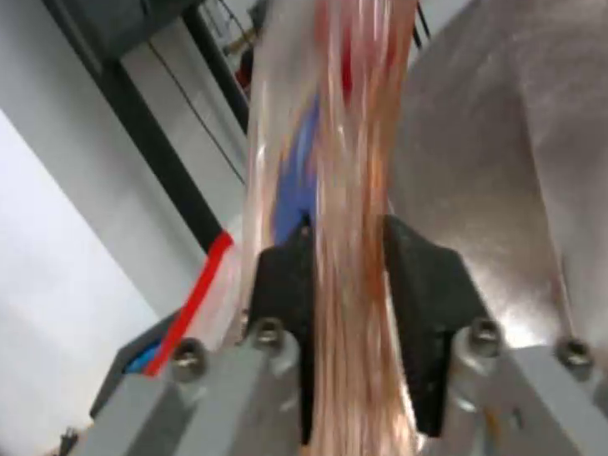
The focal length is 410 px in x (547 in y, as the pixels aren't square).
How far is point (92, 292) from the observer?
0.76 m

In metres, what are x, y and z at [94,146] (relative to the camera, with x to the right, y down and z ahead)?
(-0.392, -0.114, 0.775)

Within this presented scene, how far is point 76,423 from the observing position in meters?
0.89

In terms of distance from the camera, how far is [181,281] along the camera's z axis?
877 millimetres

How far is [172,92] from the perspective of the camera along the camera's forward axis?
1045 millimetres

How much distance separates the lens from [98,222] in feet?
2.39

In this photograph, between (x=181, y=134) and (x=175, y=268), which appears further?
(x=181, y=134)

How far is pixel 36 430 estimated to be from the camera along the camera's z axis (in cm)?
90.8

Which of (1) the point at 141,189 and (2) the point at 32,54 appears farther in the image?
(1) the point at 141,189

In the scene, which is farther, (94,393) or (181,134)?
(181,134)

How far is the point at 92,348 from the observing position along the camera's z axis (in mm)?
807

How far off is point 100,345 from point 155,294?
13.5cm

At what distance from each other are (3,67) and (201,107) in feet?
1.72

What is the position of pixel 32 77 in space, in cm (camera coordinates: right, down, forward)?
(-45.7, -19.1, 70.3)

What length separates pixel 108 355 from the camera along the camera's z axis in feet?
2.67

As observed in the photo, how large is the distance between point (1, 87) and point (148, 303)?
1.139 feet

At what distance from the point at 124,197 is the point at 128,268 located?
0.11m
